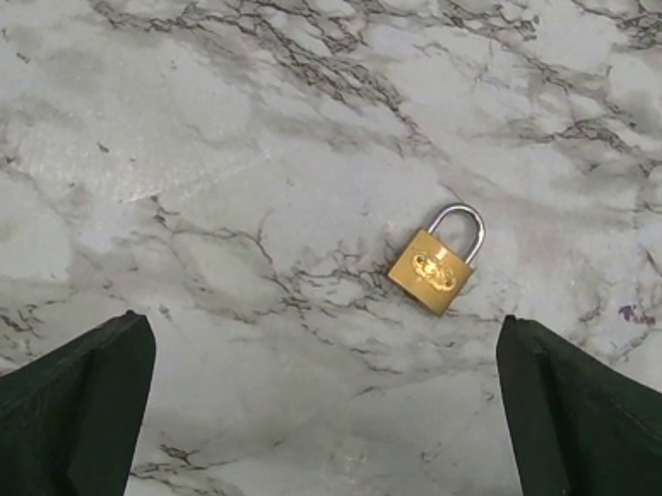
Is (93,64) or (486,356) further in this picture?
(486,356)

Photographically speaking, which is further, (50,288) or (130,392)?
(50,288)

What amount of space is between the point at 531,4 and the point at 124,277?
0.263 metres

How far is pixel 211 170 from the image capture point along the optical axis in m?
0.331

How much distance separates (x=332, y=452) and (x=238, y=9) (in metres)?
0.228

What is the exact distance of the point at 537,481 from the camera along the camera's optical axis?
12.0 cm

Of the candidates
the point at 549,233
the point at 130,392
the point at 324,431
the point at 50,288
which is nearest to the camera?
the point at 130,392

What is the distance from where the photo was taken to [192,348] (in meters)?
0.328

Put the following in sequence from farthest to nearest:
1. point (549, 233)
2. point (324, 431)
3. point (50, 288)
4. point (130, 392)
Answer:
point (549, 233)
point (324, 431)
point (50, 288)
point (130, 392)

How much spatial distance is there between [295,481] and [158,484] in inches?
2.61

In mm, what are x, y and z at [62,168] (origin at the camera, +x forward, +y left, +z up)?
(317, 125, 37)

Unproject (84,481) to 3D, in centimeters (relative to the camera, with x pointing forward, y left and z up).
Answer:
(11.3, 4.1, -3.9)

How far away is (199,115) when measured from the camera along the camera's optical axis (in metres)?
0.330

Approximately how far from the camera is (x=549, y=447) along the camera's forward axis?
0.112 m

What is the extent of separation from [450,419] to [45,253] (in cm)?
21.9

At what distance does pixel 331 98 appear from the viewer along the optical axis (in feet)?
1.130

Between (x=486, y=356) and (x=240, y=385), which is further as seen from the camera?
(x=486, y=356)

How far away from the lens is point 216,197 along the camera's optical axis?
0.331 meters

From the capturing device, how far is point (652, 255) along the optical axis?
1.257ft

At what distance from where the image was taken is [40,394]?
0.099m

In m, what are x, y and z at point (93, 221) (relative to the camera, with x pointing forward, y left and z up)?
(0.319, 0.112, 0.012)

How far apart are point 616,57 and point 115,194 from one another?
0.287m

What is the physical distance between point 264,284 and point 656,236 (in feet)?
0.753
